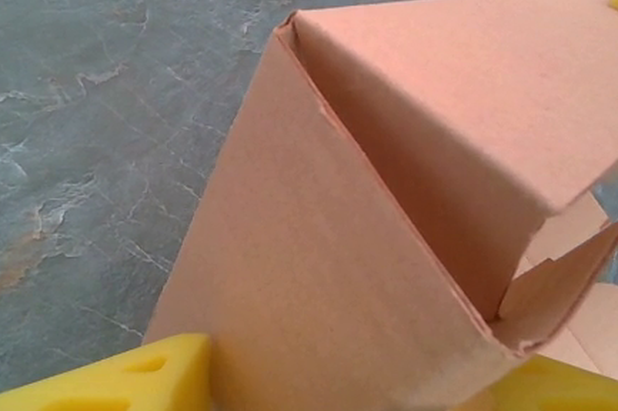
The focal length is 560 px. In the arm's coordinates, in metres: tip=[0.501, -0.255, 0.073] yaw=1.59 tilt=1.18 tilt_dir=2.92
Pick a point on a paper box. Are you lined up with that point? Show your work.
Paper box: pixel (407, 140)
Spot straight below the gripper: (329, 363)
Offset right in the image ≈ -0.014 m (measured in the arm's xy plane; from this camera angle, the point appears right of the landing spot)
Offset up in the image ≈ 0.011 m
Image right, in the arm's axes = (cos(yaw), sin(yaw)) = (cos(1.59), sin(1.59)) = (-0.019, 1.000)
Image up, in the arm's axes = (-sin(yaw), cos(yaw)) = (-1.000, -0.019)
Move = offset right × image right + offset up × image up = -0.014 × (-0.019, 1.000) + 0.011 × (-1.000, -0.019) = (-0.011, -0.014) m
New position = tip + move = (0.501, -0.255) + (-0.011, -0.014) = (0.490, -0.269) m
Distance to move = √((-0.011)² + (-0.014)²) = 0.018 m
Lined up (within 0.02 m)? 0.018 < 0.02, so yes
